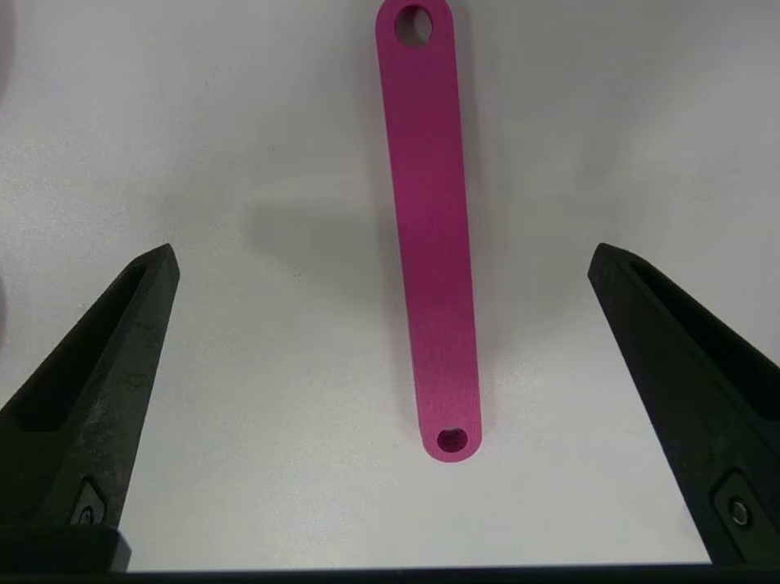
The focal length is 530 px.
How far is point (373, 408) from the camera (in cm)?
16.2
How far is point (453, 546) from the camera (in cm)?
18.0
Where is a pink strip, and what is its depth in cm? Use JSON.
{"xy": [416, 68], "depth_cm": 12.4}
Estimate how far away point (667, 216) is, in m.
0.141
